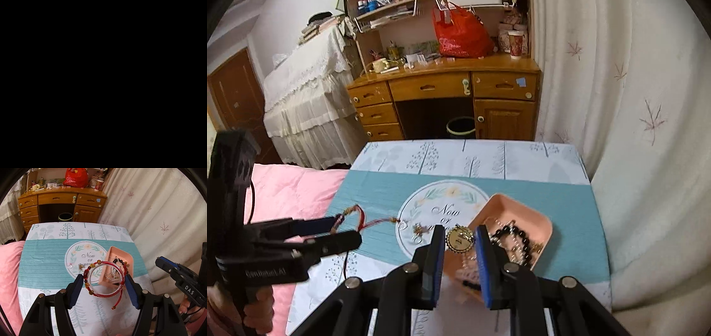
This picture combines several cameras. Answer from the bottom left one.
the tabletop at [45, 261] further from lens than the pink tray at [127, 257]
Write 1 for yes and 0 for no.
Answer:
0
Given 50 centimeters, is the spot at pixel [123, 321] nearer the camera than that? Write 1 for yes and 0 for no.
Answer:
1
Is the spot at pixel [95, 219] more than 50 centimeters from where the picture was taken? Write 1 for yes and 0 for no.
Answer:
1
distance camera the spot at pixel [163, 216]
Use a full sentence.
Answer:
From where the picture was taken, the spot at pixel [163, 216] is about 28.8 centimeters away.
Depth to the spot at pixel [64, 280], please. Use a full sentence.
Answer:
From the lens, the spot at pixel [64, 280] is about 25.7 centimeters away.
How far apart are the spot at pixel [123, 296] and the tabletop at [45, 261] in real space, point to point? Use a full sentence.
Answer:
The spot at pixel [123, 296] and the tabletop at [45, 261] sit about 35.7 centimeters from each other.
